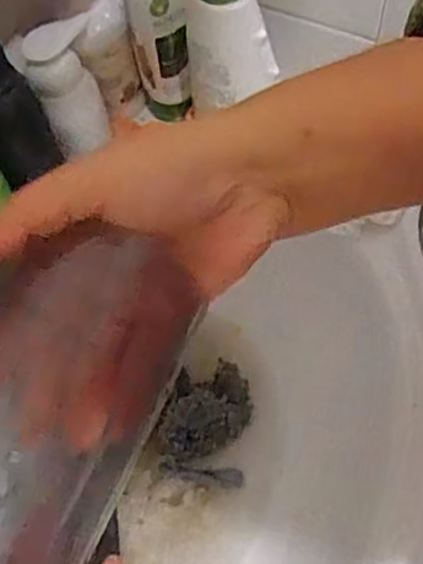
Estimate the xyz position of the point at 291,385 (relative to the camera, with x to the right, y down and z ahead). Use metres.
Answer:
(0.065, 0.083, 0.602)

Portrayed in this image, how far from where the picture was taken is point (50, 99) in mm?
525

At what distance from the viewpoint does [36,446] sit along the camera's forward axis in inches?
11.11

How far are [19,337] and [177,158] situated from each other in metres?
0.095

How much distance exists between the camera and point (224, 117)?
0.889 ft

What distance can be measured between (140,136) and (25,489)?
0.139 metres

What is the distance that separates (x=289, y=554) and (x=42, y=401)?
313 mm

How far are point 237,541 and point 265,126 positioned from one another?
0.397 m

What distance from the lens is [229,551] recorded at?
1.863 feet

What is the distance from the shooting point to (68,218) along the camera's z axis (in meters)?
0.254

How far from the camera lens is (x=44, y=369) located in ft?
0.944

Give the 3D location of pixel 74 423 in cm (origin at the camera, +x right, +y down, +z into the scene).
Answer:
(-5.5, 5.5, 29.0)

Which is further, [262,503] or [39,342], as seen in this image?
[262,503]

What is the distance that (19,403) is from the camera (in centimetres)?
28.3

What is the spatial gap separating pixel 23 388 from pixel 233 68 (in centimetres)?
30.8

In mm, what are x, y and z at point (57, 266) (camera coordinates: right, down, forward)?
(-62, -7, 286)

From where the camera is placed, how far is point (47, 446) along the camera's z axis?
0.284 meters

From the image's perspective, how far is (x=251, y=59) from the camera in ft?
1.640

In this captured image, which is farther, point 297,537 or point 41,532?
point 297,537

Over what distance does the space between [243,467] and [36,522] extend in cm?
33.9
